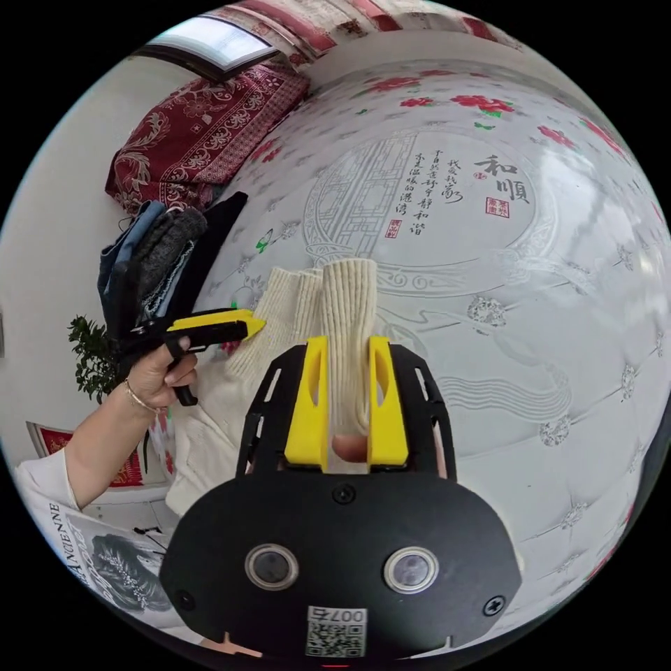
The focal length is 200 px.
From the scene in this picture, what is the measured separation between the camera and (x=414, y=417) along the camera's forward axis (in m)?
0.069

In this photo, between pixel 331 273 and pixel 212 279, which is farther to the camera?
pixel 212 279

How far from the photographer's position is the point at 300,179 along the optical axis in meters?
0.304

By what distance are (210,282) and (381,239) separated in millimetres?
397

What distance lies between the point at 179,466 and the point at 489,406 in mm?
511

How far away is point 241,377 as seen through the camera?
9.13 inches

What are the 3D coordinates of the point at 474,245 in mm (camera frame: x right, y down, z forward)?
(132, -89, 142)

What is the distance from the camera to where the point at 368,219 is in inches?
8.13

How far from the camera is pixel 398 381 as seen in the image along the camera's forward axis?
0.277 feet

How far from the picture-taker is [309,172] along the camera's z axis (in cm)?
29.6

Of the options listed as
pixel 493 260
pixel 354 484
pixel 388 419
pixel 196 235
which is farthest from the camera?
pixel 196 235

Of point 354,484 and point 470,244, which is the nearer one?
point 354,484

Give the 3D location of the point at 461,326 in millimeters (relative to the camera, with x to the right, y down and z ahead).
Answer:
(105, -13, 141)

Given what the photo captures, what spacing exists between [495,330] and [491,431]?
0.080m

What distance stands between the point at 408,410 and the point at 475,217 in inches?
7.98

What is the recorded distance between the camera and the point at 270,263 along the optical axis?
28.4cm

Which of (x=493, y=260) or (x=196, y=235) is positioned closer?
(x=493, y=260)

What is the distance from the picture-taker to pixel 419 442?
60mm

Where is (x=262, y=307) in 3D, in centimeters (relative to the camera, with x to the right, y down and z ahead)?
(-9.3, -4.5, 24.6)

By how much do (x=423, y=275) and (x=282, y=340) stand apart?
6.53 inches

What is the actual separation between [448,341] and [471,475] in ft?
0.370

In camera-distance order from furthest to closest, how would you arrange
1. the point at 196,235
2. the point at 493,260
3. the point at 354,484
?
the point at 196,235, the point at 493,260, the point at 354,484

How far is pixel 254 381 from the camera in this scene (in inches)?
8.77
